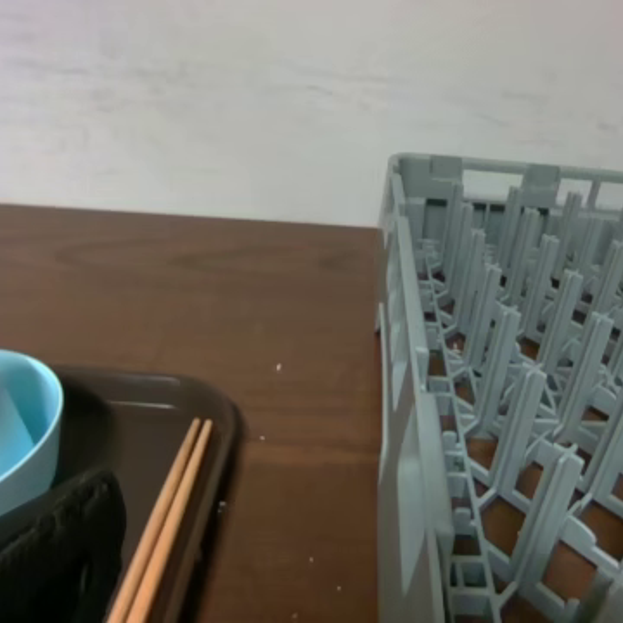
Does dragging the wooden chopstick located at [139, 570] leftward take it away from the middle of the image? Yes
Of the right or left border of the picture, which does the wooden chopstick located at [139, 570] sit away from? Right
